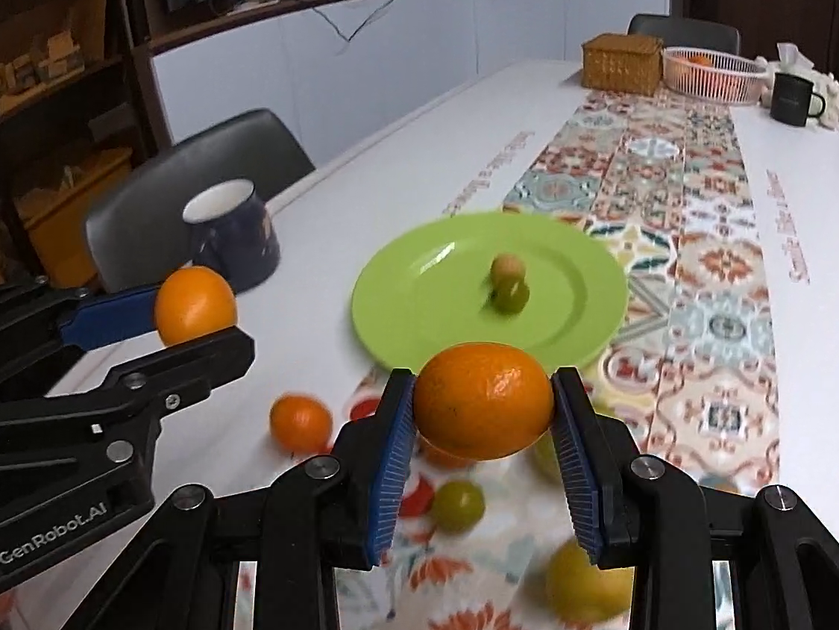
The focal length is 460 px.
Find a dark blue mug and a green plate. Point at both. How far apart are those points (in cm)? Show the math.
Dark blue mug: pixel (230, 223), depth ≈ 37.0 cm
Green plate: pixel (420, 297), depth ≈ 38.2 cm
Offset across the image ≈ 18.7 cm
Depth offset = 38.2 - 37.0 = 1.2 cm
Total distance = sqrt(offset across the image^2 + depth offset^2) = sqrt(18.7^2 + 1.2^2) = 18.7 cm
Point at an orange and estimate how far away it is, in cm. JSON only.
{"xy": [482, 398], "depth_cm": 10.1}
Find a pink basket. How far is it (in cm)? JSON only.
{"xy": [731, 78], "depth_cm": 79.7}
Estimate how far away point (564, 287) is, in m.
0.379
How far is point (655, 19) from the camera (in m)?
1.249
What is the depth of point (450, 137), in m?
0.708
